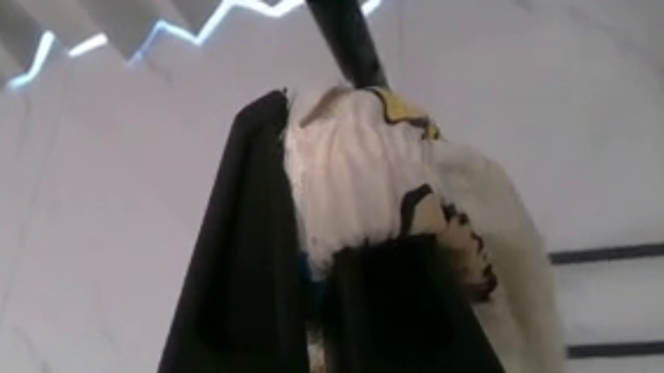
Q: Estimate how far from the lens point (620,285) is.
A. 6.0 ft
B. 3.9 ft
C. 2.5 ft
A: B.
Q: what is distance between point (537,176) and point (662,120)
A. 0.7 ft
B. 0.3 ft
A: A.
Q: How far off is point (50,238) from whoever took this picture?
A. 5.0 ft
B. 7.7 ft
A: A.
